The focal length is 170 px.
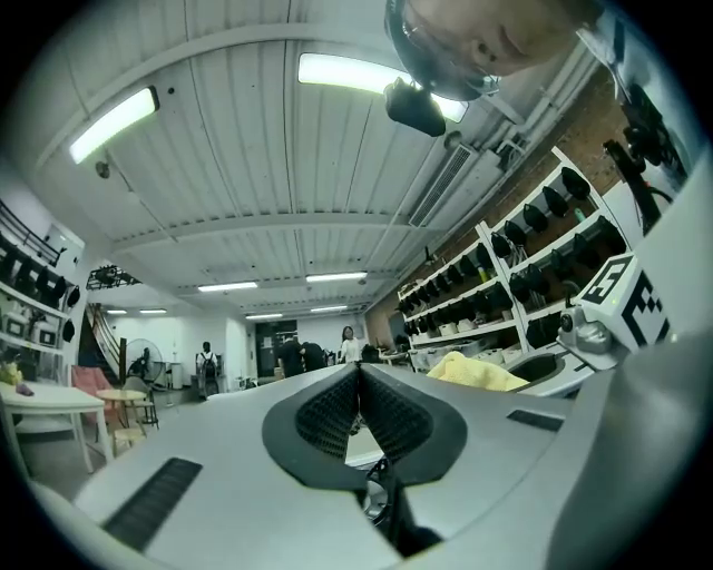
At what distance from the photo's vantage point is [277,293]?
4.34 meters

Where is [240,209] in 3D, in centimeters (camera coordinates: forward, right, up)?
(188.6, -154.3, 96.3)

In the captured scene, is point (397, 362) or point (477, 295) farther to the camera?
point (397, 362)

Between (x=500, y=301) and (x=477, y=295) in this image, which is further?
(x=477, y=295)

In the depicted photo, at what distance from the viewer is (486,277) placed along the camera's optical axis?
168.4 centimetres

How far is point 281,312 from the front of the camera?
4654mm

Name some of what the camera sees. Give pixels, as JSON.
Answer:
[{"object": "cloth", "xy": [479, 371]}]

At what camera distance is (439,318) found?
2.18 metres

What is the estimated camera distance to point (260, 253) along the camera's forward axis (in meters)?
2.84

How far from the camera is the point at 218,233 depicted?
6.148ft

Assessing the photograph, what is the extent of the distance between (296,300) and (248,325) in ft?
5.78

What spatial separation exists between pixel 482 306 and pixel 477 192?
1484 millimetres

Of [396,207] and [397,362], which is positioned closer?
[396,207]

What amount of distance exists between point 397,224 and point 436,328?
168.1 cm

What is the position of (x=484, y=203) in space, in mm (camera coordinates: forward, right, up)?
(1846, 1740, 1075)

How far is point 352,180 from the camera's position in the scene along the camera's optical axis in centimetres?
186.3

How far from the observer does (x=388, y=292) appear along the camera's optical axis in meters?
4.59

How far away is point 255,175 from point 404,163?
1703 millimetres
